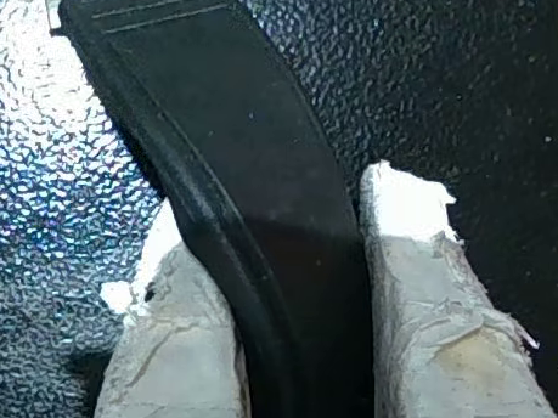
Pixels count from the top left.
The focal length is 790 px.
> Compute the depth of the surface at 107,173 in camera coordinates. (in millimeters)
About 149mm.
> Compute the depth of the handle at 238,173 in camera coordinates. (in millimeters)
About 119mm.
> Compute the depth of the surface at 265,264 in camera coordinates. (in millimeters)
About 113mm.
